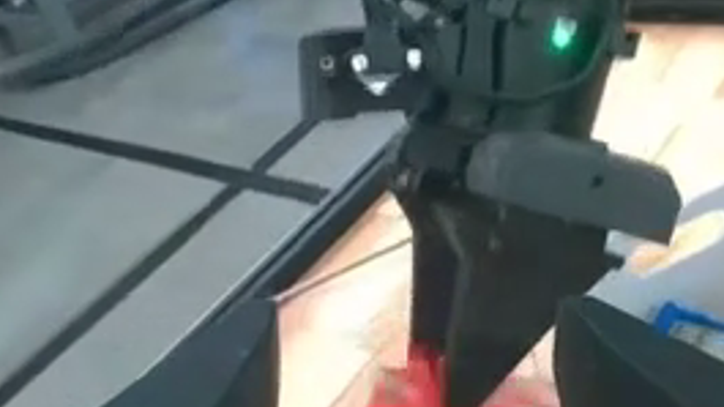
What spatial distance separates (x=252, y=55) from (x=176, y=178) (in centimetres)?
85.0

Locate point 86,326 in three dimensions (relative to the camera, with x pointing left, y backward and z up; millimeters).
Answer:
(703, -2247, -312)

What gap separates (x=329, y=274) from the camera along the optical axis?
0.62 m

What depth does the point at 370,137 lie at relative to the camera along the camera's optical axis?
8.699 feet

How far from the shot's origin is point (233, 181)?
8.710 ft

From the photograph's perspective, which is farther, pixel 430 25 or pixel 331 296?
pixel 331 296

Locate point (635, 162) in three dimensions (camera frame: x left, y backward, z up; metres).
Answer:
(-0.077, -0.251, 0.012)

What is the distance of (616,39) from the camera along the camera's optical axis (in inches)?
12.25

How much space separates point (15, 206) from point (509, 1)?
2869 millimetres

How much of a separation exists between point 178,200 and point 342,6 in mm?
1343

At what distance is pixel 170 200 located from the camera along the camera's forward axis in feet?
8.71

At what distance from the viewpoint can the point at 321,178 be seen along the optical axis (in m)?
2.53

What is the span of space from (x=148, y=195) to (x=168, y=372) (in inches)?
107.11

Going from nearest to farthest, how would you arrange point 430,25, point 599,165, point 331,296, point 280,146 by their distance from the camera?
point 599,165, point 430,25, point 331,296, point 280,146

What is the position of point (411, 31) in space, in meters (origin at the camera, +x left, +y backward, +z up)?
(-0.016, -0.297, 0.058)

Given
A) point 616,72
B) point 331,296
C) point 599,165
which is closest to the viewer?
point 599,165

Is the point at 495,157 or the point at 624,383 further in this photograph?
the point at 495,157

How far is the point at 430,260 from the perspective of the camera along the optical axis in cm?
35.9

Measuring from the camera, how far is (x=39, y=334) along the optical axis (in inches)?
89.44

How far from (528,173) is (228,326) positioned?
165 mm

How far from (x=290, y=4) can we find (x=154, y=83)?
0.72 metres

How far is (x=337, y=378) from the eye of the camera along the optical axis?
1.742 ft
